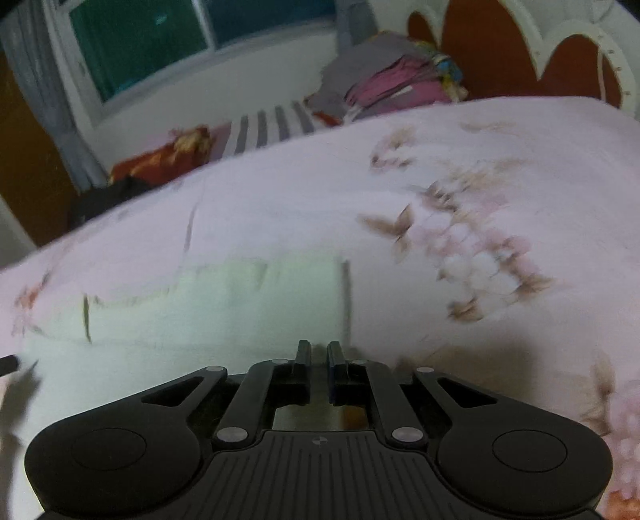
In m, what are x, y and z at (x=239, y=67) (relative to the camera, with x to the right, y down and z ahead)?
(-0.464, -1.211, 1.366)

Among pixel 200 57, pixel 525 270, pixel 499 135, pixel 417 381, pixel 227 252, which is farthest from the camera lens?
pixel 200 57

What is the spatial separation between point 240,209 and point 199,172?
16.2cm

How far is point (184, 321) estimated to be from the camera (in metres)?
0.217

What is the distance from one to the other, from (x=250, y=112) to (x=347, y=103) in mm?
760

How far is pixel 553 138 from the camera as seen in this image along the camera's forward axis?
0.938ft

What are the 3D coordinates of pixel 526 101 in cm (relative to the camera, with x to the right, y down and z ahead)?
(38.3, -32.8, 38.0)

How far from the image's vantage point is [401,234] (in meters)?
0.233

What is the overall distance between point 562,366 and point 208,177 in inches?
17.22

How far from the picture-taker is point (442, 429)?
6.2 cm

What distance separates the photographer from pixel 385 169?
299mm

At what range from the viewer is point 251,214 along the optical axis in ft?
0.956

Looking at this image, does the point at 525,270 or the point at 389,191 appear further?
the point at 389,191

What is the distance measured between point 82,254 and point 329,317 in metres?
0.396

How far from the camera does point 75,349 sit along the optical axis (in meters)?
0.222

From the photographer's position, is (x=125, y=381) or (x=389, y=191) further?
(x=389, y=191)

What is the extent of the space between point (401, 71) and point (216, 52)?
1084 mm

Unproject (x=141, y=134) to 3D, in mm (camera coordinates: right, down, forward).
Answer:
(-1117, -895, 1461)

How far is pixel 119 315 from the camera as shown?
23.8 centimetres

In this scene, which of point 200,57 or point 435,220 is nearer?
point 435,220

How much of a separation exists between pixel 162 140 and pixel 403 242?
6.104 ft

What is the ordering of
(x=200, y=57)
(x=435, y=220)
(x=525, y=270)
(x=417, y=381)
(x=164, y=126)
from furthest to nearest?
(x=164, y=126) > (x=200, y=57) > (x=435, y=220) > (x=525, y=270) > (x=417, y=381)

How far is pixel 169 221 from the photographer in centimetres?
32.6
